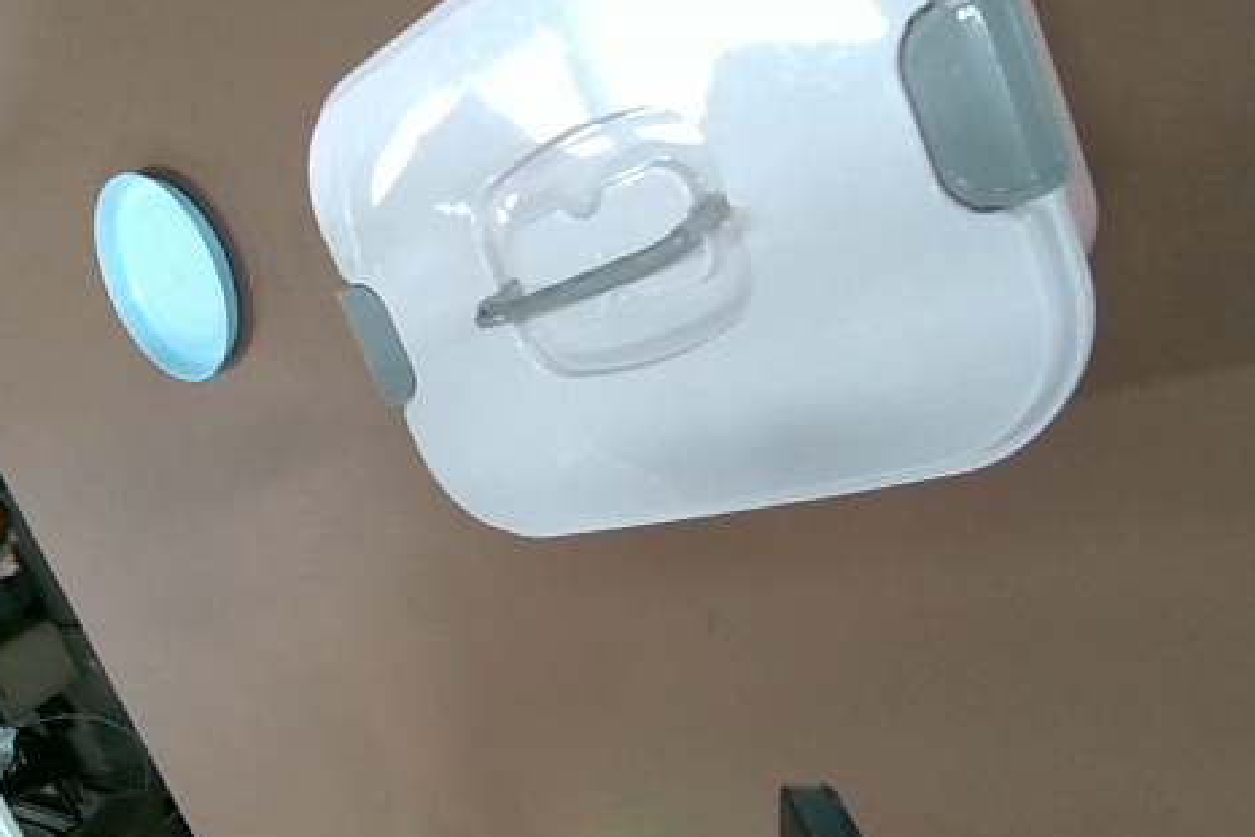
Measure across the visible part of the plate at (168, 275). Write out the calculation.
Real size ~ 18.0 cm
Edges: (127, 172), (208, 374)
Apparent size = sqrt((208 - 127)**2 + (374 - 172)**2) = 218 px
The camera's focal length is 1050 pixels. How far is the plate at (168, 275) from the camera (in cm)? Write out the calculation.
Distance from the camera = focal length * real size / apparent size = 1050 * 18.0 / 218 = 86.7 cm
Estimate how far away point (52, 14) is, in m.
0.864
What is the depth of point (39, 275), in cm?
106.3
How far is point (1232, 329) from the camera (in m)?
0.427
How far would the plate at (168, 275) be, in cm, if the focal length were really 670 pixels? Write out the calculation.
Distance from the camera = focal length * real size / apparent size = 670 * 18.0 / 218 = 55.3 cm
